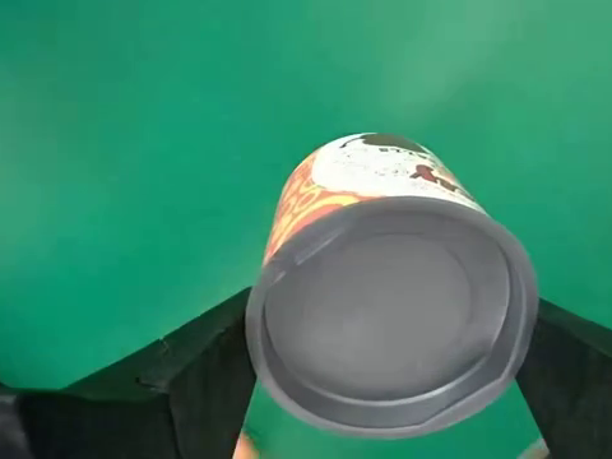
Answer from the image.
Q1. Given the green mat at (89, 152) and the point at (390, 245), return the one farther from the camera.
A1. Farther: the green mat at (89, 152)

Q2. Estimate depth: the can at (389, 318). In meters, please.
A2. Somewhere near 0.089 m.

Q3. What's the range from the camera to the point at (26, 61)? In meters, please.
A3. The point at (26, 61) sits about 0.213 m away.

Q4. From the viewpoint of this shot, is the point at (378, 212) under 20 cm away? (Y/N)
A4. Y

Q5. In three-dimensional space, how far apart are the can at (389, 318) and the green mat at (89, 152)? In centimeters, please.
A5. Straight line: 19.5 cm.

